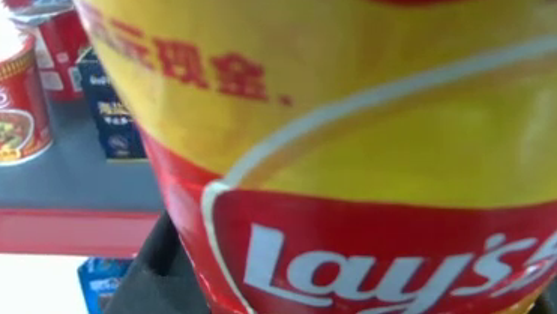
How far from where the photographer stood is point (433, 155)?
0.042 m

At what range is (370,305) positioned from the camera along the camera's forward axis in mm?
60

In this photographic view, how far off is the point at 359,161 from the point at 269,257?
19mm

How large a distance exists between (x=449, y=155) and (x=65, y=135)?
0.508 meters

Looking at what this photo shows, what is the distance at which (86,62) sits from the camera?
409 mm

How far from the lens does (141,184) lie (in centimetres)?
44.3

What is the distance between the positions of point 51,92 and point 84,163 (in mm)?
121

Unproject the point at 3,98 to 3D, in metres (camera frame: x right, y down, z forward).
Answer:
(-0.225, -0.048, 0.429)

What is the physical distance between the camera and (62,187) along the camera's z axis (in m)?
0.445

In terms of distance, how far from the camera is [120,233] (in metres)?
0.422

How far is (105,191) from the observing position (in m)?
0.437

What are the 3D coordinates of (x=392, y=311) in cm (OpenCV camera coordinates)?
(1.4, 1.9, 6.1)

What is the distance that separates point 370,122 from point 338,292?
0.026 metres

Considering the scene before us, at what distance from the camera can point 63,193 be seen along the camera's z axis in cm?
43.8

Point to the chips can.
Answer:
(404,104)
